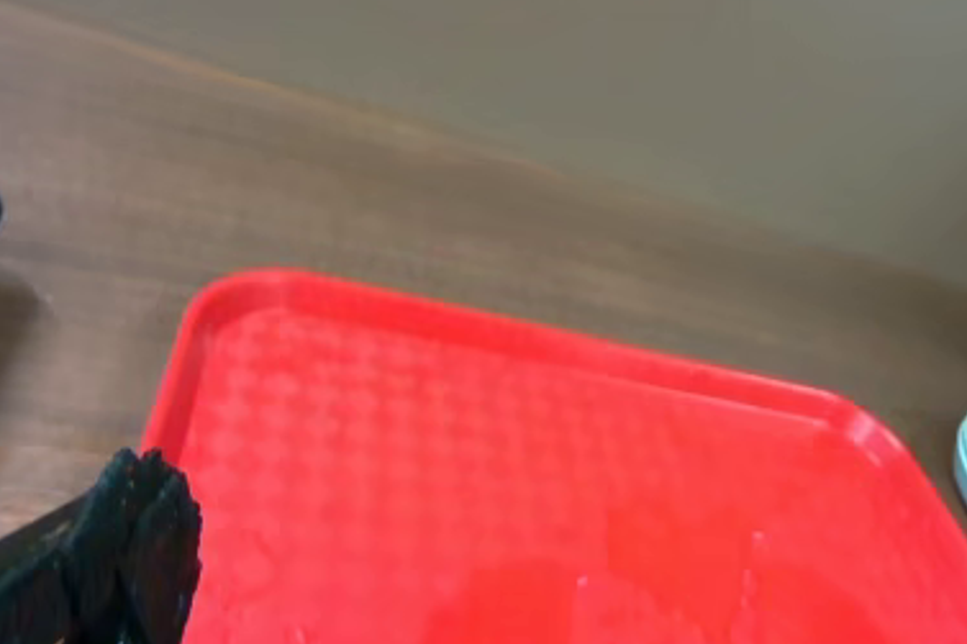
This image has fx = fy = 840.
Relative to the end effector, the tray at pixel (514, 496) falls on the left.
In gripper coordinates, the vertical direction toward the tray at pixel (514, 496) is down.
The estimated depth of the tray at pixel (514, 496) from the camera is 35.8 centimeters.
